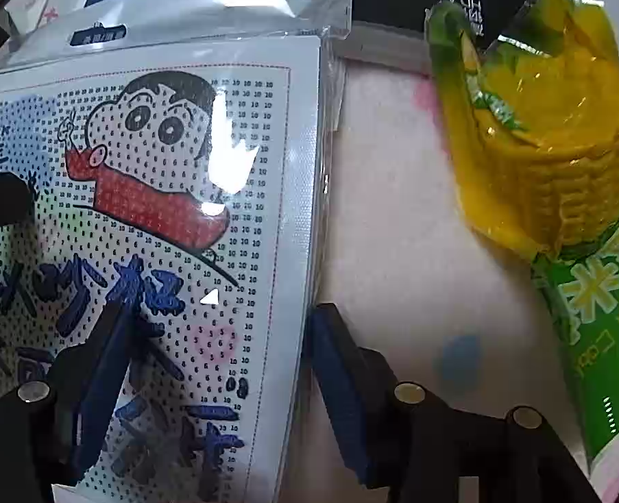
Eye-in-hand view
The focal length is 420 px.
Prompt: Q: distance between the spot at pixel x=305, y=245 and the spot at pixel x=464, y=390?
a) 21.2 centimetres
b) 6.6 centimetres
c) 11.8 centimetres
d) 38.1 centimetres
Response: b) 6.6 centimetres

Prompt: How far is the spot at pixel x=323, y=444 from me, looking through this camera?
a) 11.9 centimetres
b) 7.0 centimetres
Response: a) 11.9 centimetres

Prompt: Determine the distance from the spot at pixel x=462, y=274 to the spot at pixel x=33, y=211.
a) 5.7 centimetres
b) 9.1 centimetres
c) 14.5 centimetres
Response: c) 14.5 centimetres

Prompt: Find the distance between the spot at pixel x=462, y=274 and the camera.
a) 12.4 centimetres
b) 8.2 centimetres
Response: a) 12.4 centimetres

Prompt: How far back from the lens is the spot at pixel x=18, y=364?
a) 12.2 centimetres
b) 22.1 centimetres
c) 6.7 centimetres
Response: a) 12.2 centimetres

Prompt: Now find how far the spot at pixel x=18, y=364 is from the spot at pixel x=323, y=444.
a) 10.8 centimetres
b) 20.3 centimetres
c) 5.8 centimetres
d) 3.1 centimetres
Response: a) 10.8 centimetres

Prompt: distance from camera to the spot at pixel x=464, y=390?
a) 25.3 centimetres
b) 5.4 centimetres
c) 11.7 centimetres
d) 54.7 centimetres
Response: c) 11.7 centimetres

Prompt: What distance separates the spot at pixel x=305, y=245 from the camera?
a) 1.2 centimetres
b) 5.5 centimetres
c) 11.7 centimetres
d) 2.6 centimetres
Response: c) 11.7 centimetres

